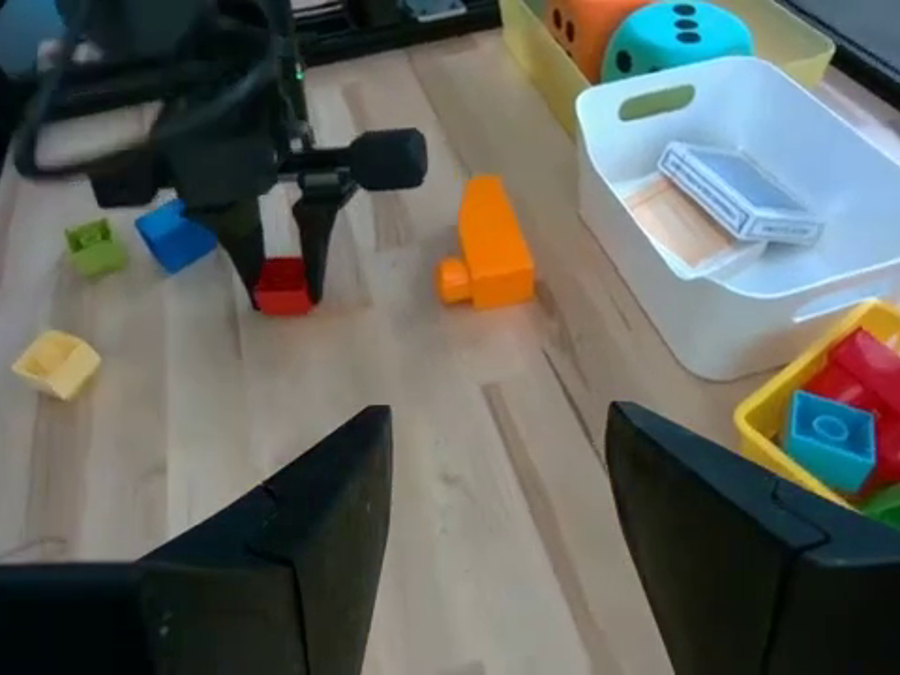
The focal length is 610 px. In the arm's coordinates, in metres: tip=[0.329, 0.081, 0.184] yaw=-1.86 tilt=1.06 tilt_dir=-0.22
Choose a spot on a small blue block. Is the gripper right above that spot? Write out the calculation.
Small blue block: at (829, 447)
Going straight down, the gripper lands at: (540, 672)
Gap right in the image: about 0.125 m
Gap up in the image: about 0.068 m
Image right, in the arm's axes = (cos(yaw), sin(yaw)) = (cos(-1.86), sin(-1.86)) = (-0.285, -0.958)
Image up, in the arm's axes = (-sin(yaw), cos(yaw)) = (0.958, -0.285)
Move = gap right * image right + gap up * image up = 0.125 * (-0.285, -0.958) + 0.068 * (0.958, -0.285) = (0.030, -0.139) m
New position = tip + move = (0.329, 0.081) + (0.030, -0.139) = (0.359, -0.058) m
Distance to move = sqrt(0.030^2 + (-0.139)^2) = 0.142 m
Lined up (within 0.02 m)? 0.142 >= 0.02, so no
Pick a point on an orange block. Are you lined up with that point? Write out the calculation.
Orange block: at (488, 280)
Going straight down, the gripper lands at: (540, 672)
Gap right in the image: about -0.013 m
Gap up in the image: about 0.206 m
Image right, in the arm's axes = (cos(yaw), sin(yaw)) = (cos(-1.86), sin(-1.86)) = (-0.285, -0.958)
Image up, in the arm's axes = (-sin(yaw), cos(yaw)) = (0.958, -0.285)
Move = gap right * image right + gap up * image up = -0.013 * (-0.285, -0.958) + 0.206 * (0.958, -0.285) = (0.201, -0.046) m
New position = tip + move = (0.329, 0.081) + (0.201, -0.046) = (0.530, 0.035) m
Distance to move = sqrt(0.201^2 + (-0.046)^2) = 0.206 m
Lined up (within 0.02 m)? 0.206 >= 0.02, so no
